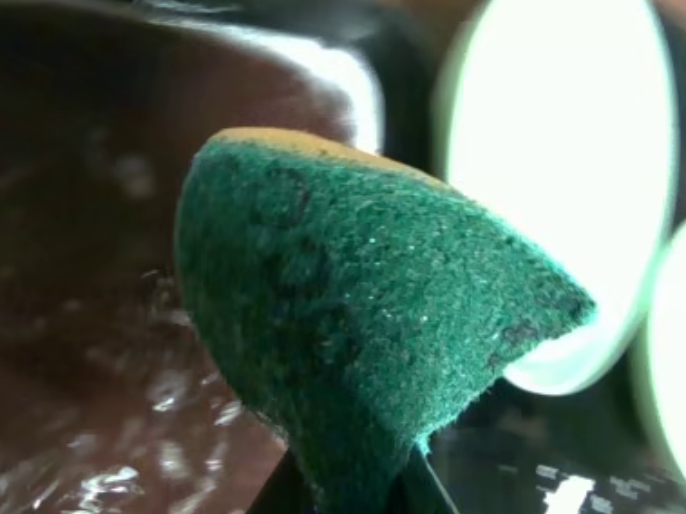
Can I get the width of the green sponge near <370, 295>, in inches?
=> Width-wise, the green sponge near <370, 295> comes in at 2.1 inches.
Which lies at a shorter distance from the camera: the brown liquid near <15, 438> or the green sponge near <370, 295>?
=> Of the brown liquid near <15, 438> and the green sponge near <370, 295>, the one in front from the camera's view is the green sponge.
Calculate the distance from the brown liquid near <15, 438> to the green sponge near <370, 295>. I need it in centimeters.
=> Taking depth into account, the brown liquid near <15, 438> and the green sponge near <370, 295> are 13.2 centimeters apart.
